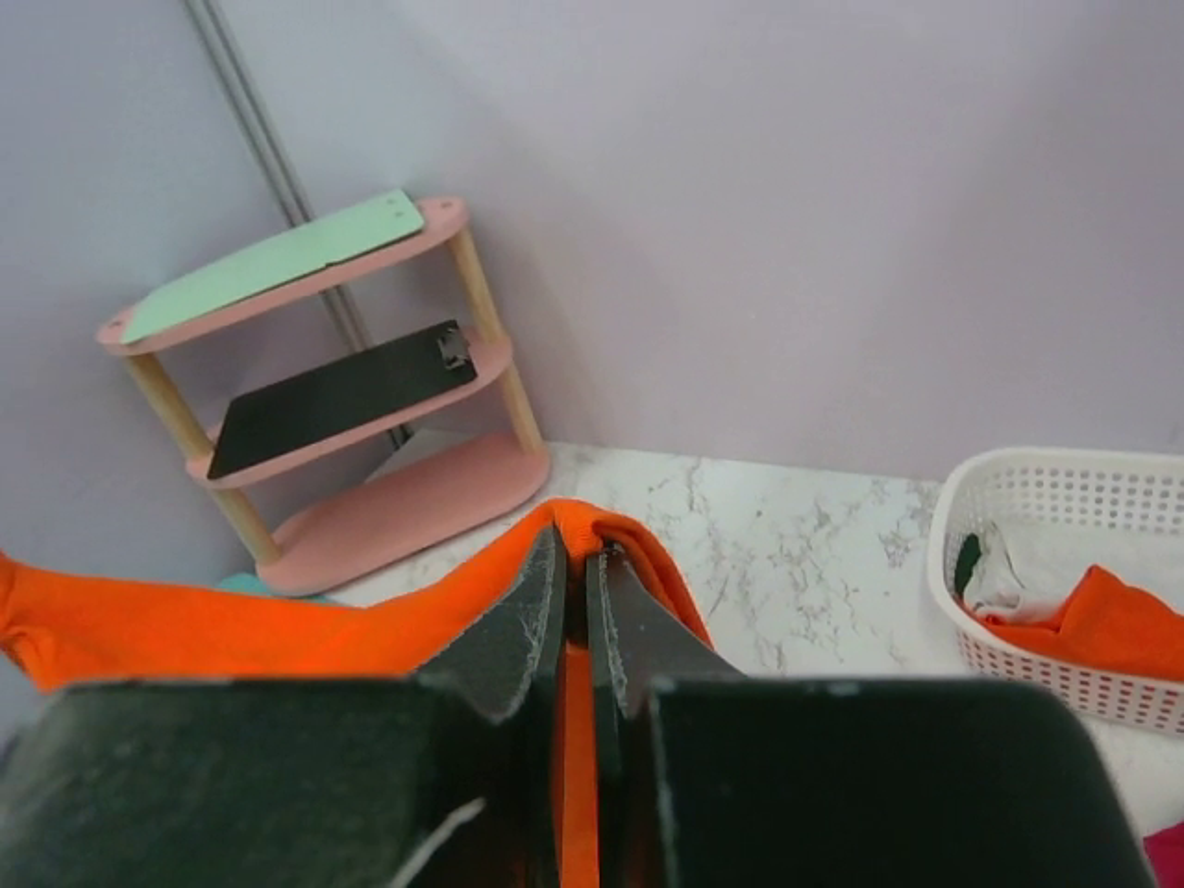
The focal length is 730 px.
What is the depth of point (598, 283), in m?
0.829
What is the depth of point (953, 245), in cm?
62.3
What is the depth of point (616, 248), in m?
0.789
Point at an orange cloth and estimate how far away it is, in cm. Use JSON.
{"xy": [1112, 628], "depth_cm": 45.4}
